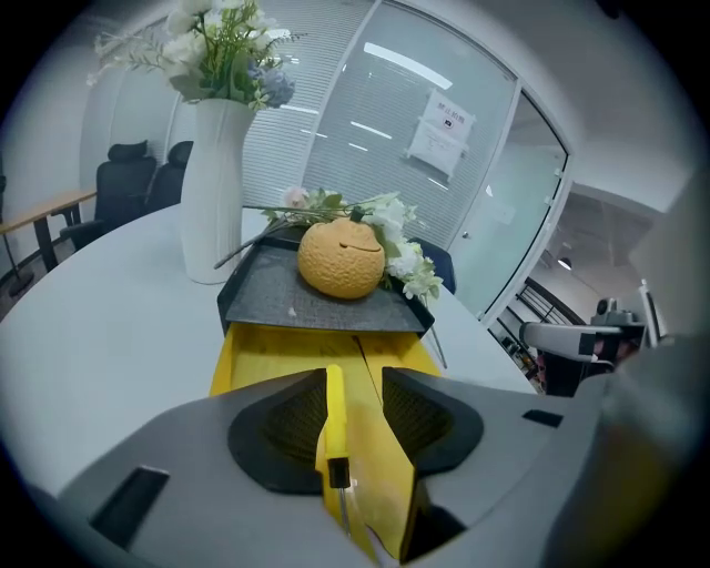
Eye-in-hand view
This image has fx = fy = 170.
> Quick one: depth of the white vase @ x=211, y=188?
The camera is 0.144 metres from the white vase @ x=211, y=188.
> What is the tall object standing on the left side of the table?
It is a white vase holding an arrangement of flowers.
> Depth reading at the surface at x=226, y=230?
Roughly 0.183 metres.
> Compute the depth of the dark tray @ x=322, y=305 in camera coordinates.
Looks like 0.157 metres.
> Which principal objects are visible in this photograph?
Table, vase, flowers, round orange object, yellow and dark grey container, gripper, office chairs, glass partition.
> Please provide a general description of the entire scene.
A gripper holding a slender yellow item extends over a white table in what appears to be an office. On the table are a yellow container with a dark grey top, a textured round orange object resting on it, loose flowers, and a white vase of flowers. Glass partitions with blinds, a posted notice, and dark office chairs are visible in the background.
